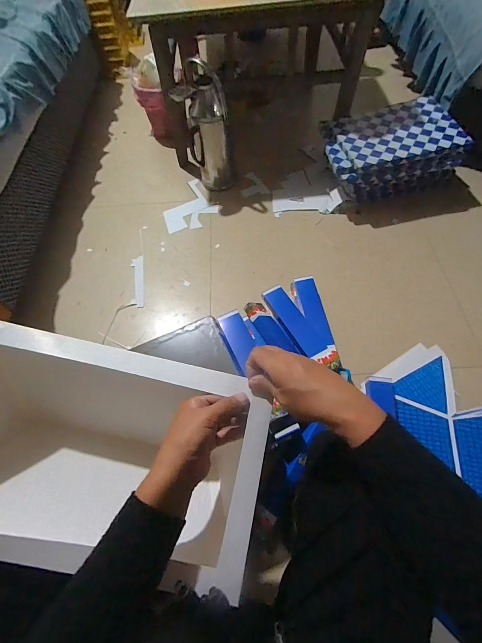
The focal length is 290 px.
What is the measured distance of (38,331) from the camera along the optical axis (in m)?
0.384

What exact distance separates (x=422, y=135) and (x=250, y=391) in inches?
46.69

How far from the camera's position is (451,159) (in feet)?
3.435

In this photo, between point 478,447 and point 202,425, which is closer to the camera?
point 202,425

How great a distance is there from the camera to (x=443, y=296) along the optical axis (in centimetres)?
95.3

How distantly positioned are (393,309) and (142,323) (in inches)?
32.64

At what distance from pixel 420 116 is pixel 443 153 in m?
0.189

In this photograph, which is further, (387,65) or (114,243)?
(387,65)

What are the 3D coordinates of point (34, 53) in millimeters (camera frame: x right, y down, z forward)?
(-727, -944, 1037)

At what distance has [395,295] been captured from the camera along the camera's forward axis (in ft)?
3.235

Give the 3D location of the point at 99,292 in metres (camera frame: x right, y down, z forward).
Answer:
(-0.499, -0.104, 1.042)

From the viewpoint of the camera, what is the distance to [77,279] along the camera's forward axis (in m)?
1.064

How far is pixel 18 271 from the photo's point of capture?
0.948 meters

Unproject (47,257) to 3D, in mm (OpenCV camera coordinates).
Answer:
(-785, -261, 1198)

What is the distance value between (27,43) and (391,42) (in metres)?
2.042

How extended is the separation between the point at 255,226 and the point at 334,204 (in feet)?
1.076

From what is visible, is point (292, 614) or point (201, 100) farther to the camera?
point (201, 100)

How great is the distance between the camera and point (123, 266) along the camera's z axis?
1.095m

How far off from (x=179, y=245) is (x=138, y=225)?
197mm

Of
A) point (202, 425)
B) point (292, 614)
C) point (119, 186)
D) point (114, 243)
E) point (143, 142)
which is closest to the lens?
point (202, 425)

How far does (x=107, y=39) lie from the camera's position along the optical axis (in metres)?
1.810

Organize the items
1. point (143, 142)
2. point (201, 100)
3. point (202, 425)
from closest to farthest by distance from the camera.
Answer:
point (202, 425)
point (201, 100)
point (143, 142)

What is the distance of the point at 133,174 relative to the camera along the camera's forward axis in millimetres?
1352
